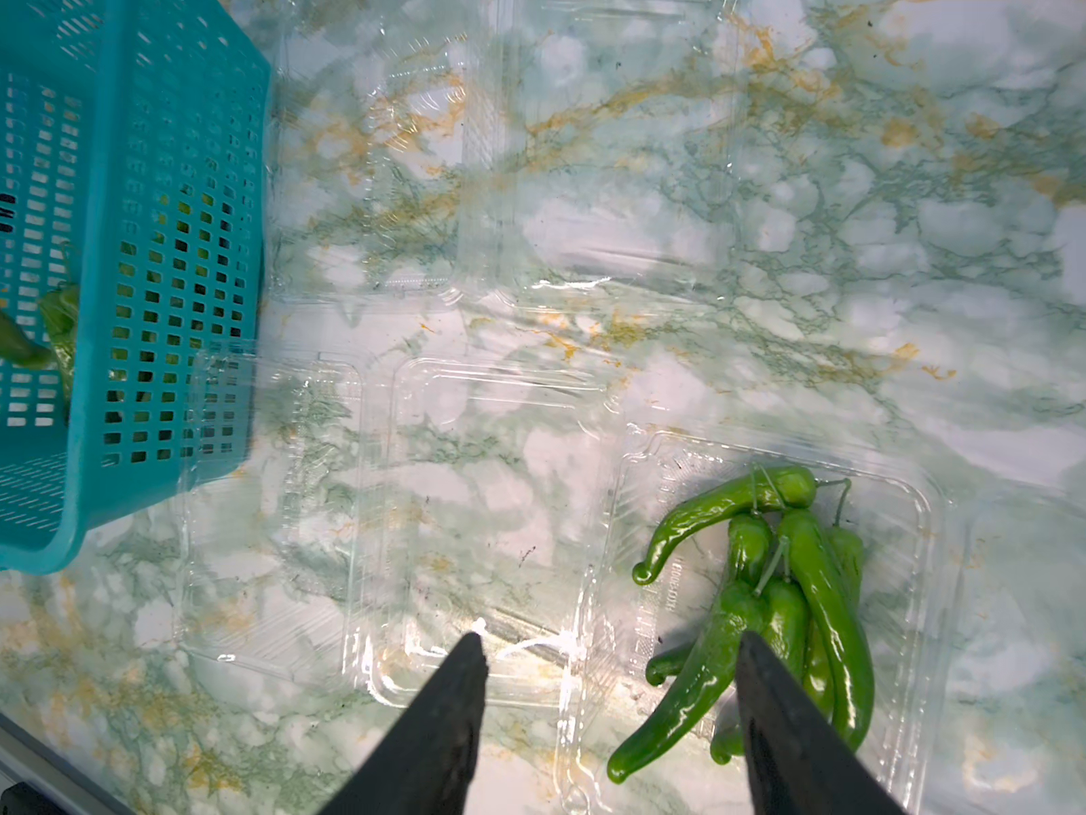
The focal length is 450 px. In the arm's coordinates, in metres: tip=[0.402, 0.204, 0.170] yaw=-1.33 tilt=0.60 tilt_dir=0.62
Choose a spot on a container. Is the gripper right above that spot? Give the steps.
Container: at (687, 456)
Going straight down, the gripper lands at: (664, 532)
Error right in the image ≈ 0.012 m
Error up in the image ≈ 0.036 m
Image right, in the arm's axes = (cos(yaw), sin(yaw)) = (cos(-1.33), sin(-1.33)) = (0.238, -0.971)
Image up, in the arm's axes = (-sin(yaw), cos(yaw)) = (0.971, 0.238)
Move = error right × image right + error up × image up = 0.012 × (0.238, -0.971) + 0.036 × (0.971, 0.238) = (0.038, -0.003) m
New position = tip + move = (0.402, 0.204) + (0.038, -0.003) = (0.440, 0.201) m
Distance to move = √(0.038² + (-0.003)²) = 0.038 m
Lined up (within 0.02 m)? 0.038 ≥ 0.02, so no
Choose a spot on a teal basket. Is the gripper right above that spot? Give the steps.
Teal basket: at (113, 199)
Going straight down, the gripper lands at: (664, 532)
Error right in the image ≈ -0.265 m
Error up in the image ≈ 0.154 m
Image right, in the arm's axes = (cos(yaw), sin(yaw)) = (cos(-1.33), sin(-1.33)) = (0.238, -0.971)
Image up, in the arm's axes = (-sin(yaw), cos(yaw)) = (0.971, 0.238)
Move = error right × image right + error up × image up = -0.265 × (0.238, -0.971) + 0.154 × (0.971, 0.238) = (0.086, 0.294) m
New position = tip + move = (0.402, 0.204) + (0.086, 0.294) = (0.488, 0.498) m
Distance to move = √(0.086² + 0.294²) = 0.306 m
Lined up (within 0.02 m)? 0.306 ≥ 0.02, so no
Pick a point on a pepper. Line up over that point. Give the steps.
Pepper: at (755, 490)
Going straight down, the gripper lands at: (664, 532)
Error right in the image ≈ 0.044 m
Error up in the image ≈ 0.021 m
Image right, in the arm's axes = (cos(yaw), sin(yaw)) = (cos(-1.33), sin(-1.33)) = (0.238, -0.971)
Image up, in the arm's axes = (-sin(yaw), cos(yaw)) = (0.971, 0.238)
Move = error right × image right + error up × image up = 0.044 × (0.238, -0.971) + 0.021 × (0.971, 0.238) = (0.031, -0.038) m
New position = tip + move = (0.402, 0.204) + (0.031, -0.038) = (0.433, 0.166) m
Distance to move = √(0.031² + (-0.038)²) = 0.049 m
Lined up before the move (within 0.02 m)? 0.049 ≥ 0.02, so no
